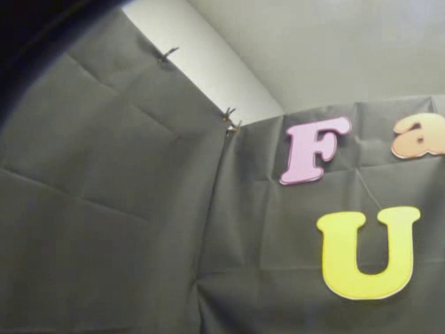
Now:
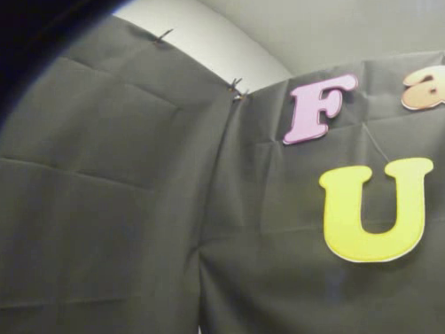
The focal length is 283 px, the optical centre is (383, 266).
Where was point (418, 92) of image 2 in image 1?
[407, 140]
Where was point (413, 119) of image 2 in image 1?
[402, 166]
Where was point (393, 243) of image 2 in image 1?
[385, 283]
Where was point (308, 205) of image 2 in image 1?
[306, 246]
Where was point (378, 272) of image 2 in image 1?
[372, 307]
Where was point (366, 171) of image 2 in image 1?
[360, 217]
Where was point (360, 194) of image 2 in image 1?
[355, 238]
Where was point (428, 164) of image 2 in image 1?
[416, 213]
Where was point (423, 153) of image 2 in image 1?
[411, 201]
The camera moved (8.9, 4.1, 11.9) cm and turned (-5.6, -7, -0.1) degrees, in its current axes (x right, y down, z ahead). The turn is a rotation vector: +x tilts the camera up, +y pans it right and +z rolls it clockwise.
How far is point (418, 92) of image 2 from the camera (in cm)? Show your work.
Same point in image 1: (407, 140)
Lens distortion: too large to triangulate
Depth by eye ≈ 81.5 cm
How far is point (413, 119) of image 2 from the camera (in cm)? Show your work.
Same point in image 1: (402, 166)
Lens distortion: too large to triangulate
Depth by eye ≈ 81.2 cm
